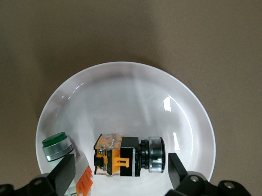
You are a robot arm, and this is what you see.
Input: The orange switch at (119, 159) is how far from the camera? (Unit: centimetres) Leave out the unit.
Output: 14.3
